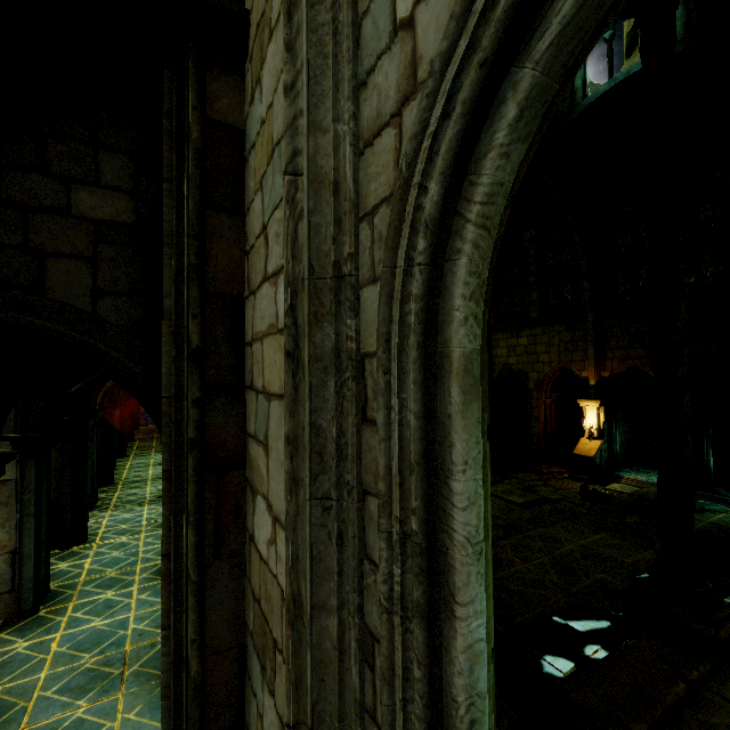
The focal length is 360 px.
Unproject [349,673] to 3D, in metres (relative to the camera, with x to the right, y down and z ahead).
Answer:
(-0.08, 1.56, 1.84)

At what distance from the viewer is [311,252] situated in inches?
76.0

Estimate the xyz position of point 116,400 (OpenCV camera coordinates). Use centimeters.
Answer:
(-1160, 168, 1706)

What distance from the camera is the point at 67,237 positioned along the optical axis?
2.58 metres

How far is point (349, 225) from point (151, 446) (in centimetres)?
2553

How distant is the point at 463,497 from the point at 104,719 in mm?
6139

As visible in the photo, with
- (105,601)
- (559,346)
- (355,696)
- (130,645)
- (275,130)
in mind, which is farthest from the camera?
(559,346)

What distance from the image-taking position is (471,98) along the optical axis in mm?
1256

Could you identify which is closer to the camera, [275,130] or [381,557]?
[381,557]

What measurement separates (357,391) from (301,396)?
295mm

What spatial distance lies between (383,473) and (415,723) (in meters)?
0.99

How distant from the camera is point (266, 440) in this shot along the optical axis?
2287 mm

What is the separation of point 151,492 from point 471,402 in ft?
50.8

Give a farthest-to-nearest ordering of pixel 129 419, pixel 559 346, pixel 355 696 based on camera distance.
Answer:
pixel 129 419
pixel 559 346
pixel 355 696

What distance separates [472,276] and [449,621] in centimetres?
141

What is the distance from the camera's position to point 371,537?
1.79m

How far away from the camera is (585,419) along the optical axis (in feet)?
53.2

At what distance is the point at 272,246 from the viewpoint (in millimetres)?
2191

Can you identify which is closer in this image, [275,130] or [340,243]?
[340,243]

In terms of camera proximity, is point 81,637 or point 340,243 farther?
point 81,637

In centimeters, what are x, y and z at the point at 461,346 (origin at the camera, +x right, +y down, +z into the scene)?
(39, -8, 149)

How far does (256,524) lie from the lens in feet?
8.30

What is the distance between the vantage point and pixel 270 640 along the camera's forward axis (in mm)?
2184
